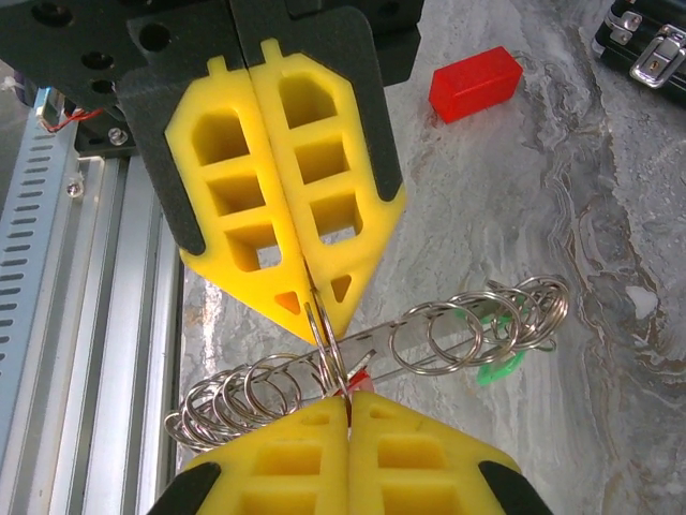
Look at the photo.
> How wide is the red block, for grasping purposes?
3.9 centimetres
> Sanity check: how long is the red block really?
6.8 centimetres
